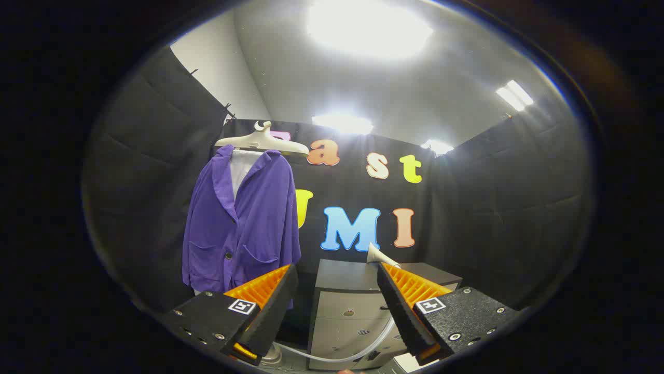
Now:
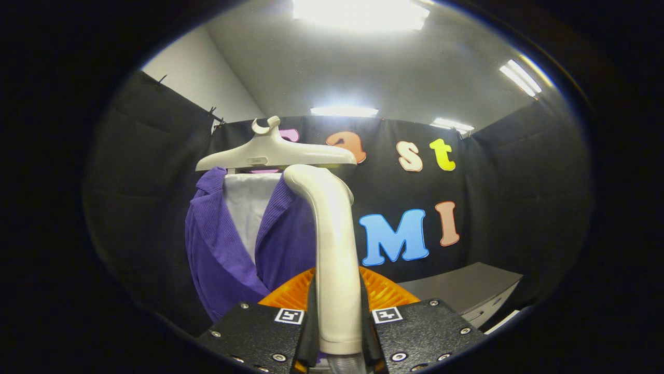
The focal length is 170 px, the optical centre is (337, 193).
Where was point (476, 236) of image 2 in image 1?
[433, 245]
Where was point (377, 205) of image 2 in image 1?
[342, 202]
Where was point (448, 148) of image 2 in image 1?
[418, 164]
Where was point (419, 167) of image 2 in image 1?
[384, 176]
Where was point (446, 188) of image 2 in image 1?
[409, 198]
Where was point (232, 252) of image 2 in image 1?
[225, 190]
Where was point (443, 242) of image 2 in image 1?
[397, 243]
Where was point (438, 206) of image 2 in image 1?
[396, 211]
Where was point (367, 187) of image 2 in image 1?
[335, 185]
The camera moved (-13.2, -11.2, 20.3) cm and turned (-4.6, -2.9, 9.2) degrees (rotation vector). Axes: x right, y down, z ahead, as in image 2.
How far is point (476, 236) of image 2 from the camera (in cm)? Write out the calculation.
In image 1: (433, 245)
Lens distortion: too large to triangulate
Depth by eye ≈ 78.6 cm
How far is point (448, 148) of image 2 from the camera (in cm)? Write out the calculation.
In image 1: (418, 164)
Lens distortion: too large to triangulate
Depth by eye ≈ 98.0 cm
